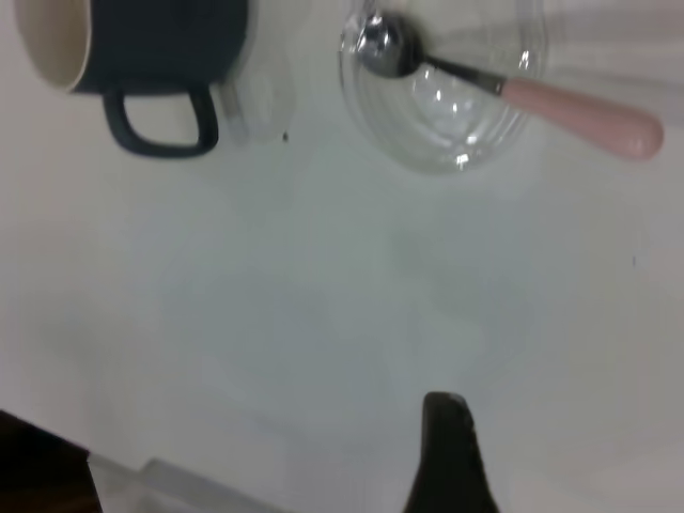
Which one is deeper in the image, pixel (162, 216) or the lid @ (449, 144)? pixel (162, 216)
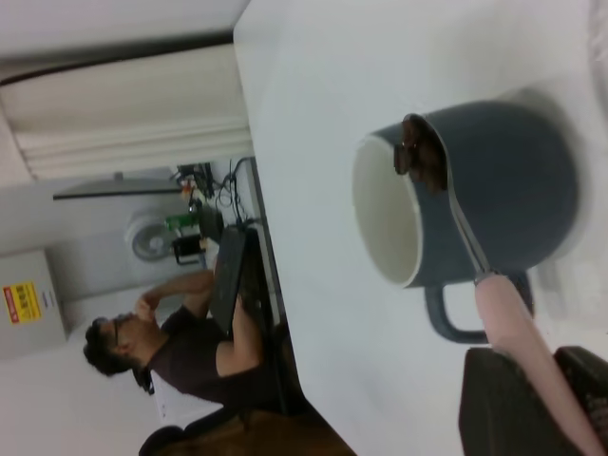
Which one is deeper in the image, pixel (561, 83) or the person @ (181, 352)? person @ (181, 352)
